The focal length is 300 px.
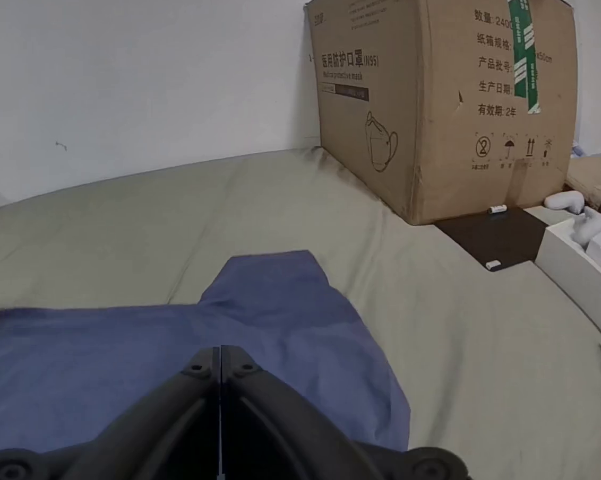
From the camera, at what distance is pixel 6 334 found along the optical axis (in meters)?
0.27

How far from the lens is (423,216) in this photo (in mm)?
542

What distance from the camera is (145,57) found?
748mm

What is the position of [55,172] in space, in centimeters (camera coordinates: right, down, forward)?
(-88.2, -25.0, 82.5)

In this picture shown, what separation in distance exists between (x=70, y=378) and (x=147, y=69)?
921 mm

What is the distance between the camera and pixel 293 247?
48.0 centimetres

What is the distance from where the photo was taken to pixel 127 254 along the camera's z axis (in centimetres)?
46.8

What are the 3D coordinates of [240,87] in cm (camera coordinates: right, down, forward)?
(-17.3, -50.0, 88.9)

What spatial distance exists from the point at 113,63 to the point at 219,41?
0.36 metres

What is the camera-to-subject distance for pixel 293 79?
0.92 m

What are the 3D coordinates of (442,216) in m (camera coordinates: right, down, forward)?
(0.276, -0.041, 0.551)

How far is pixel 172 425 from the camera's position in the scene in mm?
62

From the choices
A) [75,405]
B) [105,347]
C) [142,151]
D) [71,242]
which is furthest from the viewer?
[142,151]

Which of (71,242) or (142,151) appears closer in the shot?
(71,242)

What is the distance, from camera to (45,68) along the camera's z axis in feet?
2.10

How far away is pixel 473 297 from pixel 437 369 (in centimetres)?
13.6

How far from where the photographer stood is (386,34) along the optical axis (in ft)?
1.54

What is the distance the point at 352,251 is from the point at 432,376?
0.23m

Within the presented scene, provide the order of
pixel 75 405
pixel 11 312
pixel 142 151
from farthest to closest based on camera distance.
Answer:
pixel 142 151, pixel 11 312, pixel 75 405

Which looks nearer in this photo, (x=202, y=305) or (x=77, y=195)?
(x=202, y=305)

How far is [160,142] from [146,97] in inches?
6.38

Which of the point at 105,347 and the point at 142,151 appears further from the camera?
the point at 142,151

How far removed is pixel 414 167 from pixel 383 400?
392mm
